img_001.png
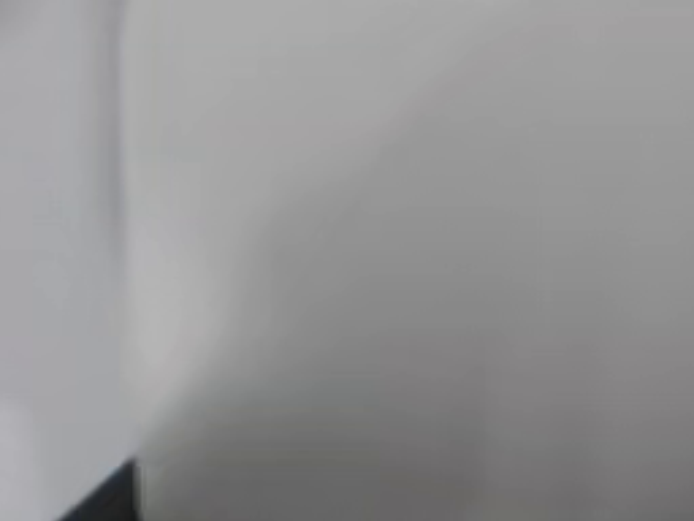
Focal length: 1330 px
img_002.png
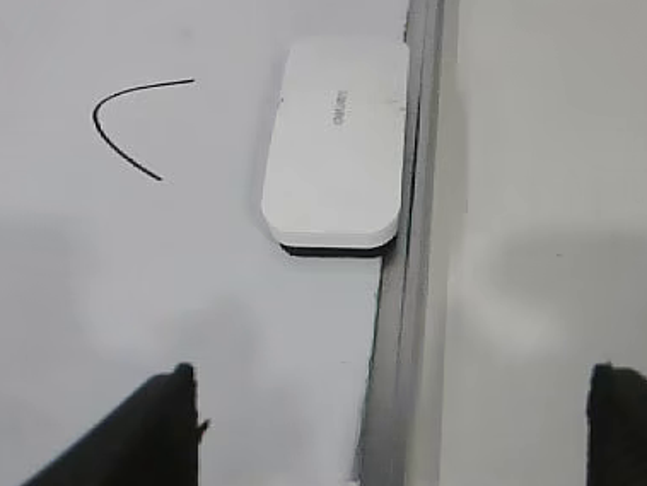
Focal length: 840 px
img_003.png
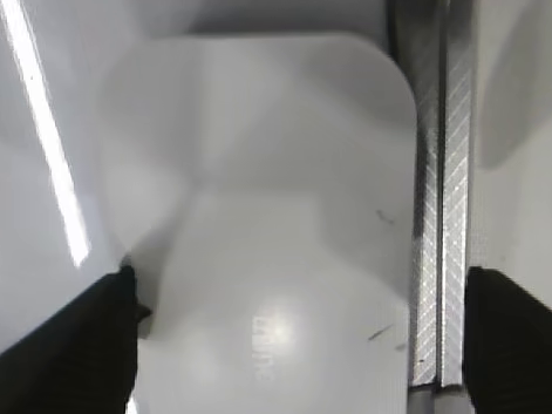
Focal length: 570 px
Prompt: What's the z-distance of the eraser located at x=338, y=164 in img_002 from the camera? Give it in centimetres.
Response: Estimated at 39.4 centimeters.

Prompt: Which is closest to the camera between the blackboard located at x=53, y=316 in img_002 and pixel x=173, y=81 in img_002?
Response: The blackboard located at x=53, y=316 in img_002, by the look of it.

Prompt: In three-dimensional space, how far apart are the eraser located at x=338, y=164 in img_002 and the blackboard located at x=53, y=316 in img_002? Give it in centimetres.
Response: 14.2 centimeters or so.

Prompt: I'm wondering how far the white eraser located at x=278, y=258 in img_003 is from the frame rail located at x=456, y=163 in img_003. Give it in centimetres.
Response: Looks like 5.4 centimeters.

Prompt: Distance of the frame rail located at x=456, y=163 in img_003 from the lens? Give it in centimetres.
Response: It's about 14.1 centimeters away.

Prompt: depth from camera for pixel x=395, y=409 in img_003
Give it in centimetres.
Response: I'd say 13.1 centimeters.

